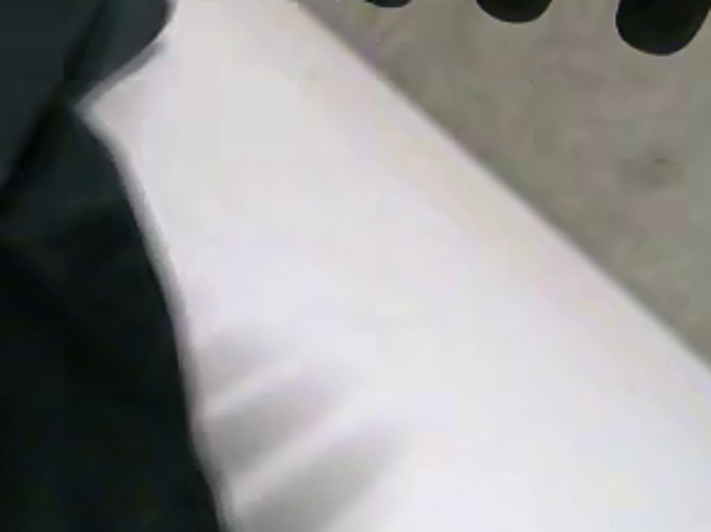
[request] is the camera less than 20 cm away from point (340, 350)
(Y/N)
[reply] N
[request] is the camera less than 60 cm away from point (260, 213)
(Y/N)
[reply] Y
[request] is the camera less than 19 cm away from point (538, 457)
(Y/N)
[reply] N
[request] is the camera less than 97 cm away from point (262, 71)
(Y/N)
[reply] Y
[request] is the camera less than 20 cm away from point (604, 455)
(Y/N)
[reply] N
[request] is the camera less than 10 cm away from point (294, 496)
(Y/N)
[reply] N
